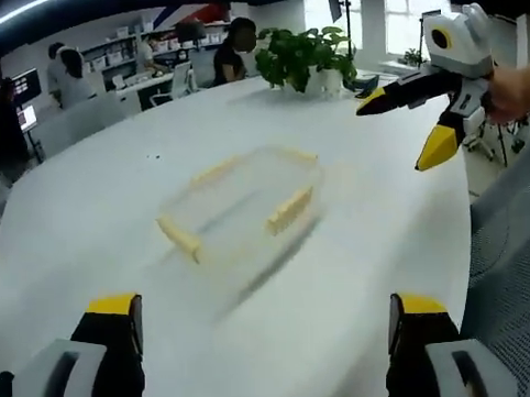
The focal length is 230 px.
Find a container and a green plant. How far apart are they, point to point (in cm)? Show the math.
Container: pixel (234, 223), depth ≈ 29.3 cm
Green plant: pixel (284, 64), depth ≈ 71.2 cm
Gap across the image ≈ 47.1 cm
Depth gap = 71.2 − 29.3 = 41.9 cm
Total distance = √(gap across the image² + depth gap²) = √(47.1² + 41.9²) = 63.0 cm
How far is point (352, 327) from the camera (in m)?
0.172
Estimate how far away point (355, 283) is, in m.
0.210
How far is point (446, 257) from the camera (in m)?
0.215
